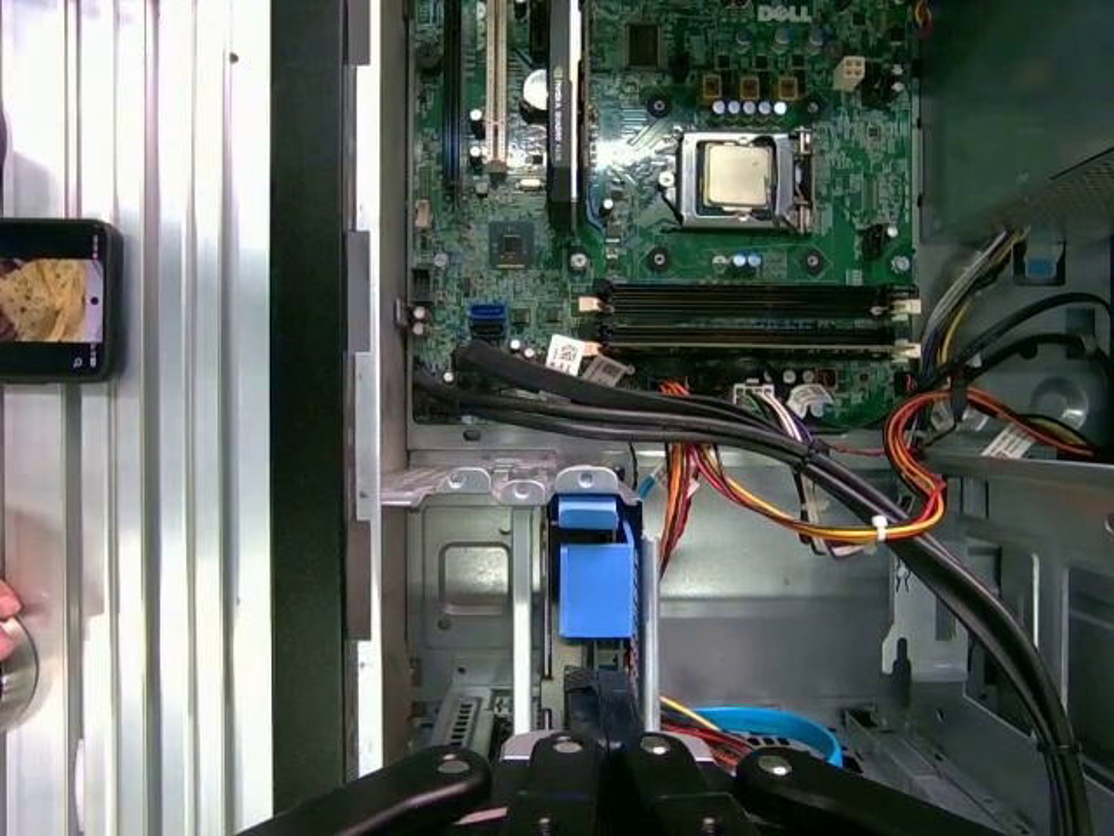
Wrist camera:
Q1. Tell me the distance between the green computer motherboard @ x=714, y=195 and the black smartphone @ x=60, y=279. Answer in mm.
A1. around 318 millimeters

